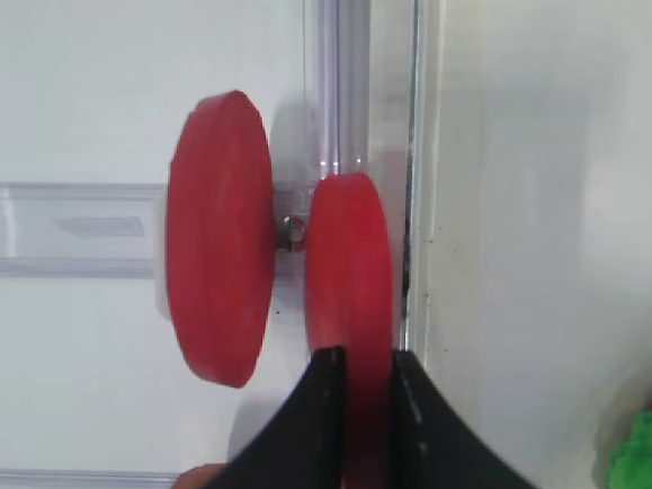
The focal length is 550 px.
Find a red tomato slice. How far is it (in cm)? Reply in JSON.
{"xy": [221, 233], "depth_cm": 12.5}
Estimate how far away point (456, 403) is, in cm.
21.0
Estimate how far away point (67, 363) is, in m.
0.212
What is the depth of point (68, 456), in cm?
21.8
